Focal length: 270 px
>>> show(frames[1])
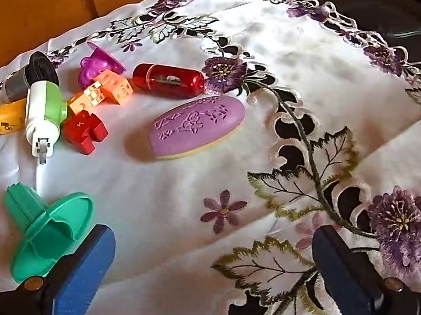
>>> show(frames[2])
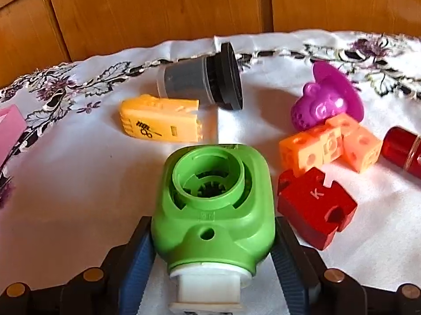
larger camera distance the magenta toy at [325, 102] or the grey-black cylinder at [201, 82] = grey-black cylinder
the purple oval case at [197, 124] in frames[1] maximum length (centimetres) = 7
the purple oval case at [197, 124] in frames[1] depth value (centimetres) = 19
